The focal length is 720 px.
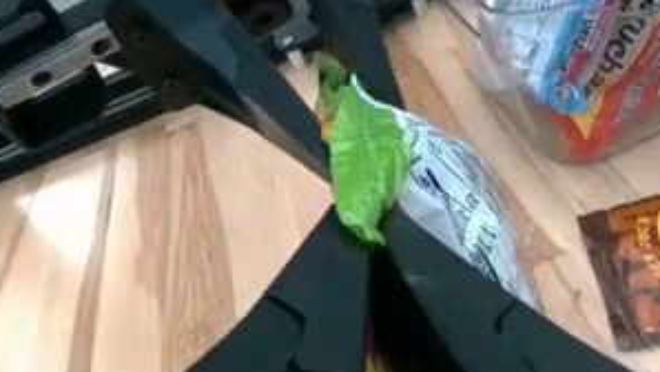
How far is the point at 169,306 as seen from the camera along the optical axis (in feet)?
1.407

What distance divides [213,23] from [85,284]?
0.328 meters

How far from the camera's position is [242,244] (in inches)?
17.58

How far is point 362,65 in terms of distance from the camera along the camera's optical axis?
18.2 cm

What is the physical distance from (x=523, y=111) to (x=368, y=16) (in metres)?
0.230

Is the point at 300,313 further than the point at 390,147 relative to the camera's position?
No

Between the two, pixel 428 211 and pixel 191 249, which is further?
pixel 191 249

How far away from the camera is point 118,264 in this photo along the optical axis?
1.561 feet

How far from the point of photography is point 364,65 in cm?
18.2

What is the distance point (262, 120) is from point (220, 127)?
0.370 meters

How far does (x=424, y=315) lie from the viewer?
0.074 metres

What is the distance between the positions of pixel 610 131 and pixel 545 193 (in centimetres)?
4.7

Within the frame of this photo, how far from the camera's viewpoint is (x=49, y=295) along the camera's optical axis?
1.563 ft

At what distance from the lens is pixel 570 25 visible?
348 millimetres

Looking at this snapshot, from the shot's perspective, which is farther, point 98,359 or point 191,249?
point 191,249

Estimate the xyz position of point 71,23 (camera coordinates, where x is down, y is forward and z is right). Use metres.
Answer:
(-0.050, 0.213, -0.079)

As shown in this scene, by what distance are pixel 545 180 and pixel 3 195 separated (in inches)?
17.29

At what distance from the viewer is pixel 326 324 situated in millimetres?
70

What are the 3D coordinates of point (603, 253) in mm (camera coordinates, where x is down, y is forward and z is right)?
(31, 348, 128)

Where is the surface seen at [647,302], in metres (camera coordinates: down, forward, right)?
(0.049, 0.322, 0.137)

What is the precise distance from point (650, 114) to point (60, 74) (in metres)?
0.305

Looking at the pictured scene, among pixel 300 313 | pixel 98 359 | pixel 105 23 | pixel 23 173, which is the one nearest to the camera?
pixel 300 313

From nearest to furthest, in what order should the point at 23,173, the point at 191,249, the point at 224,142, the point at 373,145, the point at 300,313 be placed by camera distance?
the point at 300,313, the point at 373,145, the point at 191,249, the point at 224,142, the point at 23,173
